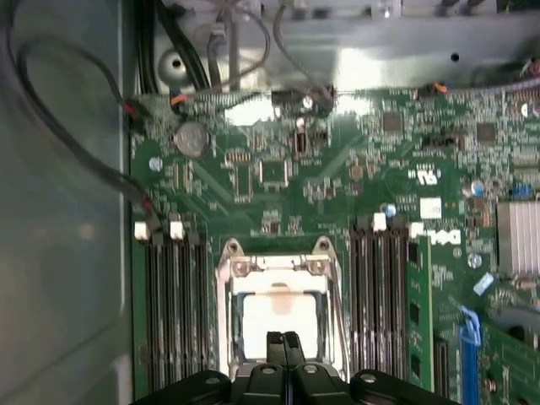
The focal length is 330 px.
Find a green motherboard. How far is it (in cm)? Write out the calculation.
Pixel: (407, 180)
Opposite edges: (132, 247), (510, 247)
Apparent span = 510 − 132 = 378 px
Physical span ≈ 22.7 cm
Distance = focal length × physical span / apparent span = 330 × 22.7 / 378 = 19.8 cm
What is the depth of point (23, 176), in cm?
12.1
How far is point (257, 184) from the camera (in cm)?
20.6
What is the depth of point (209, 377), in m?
0.103
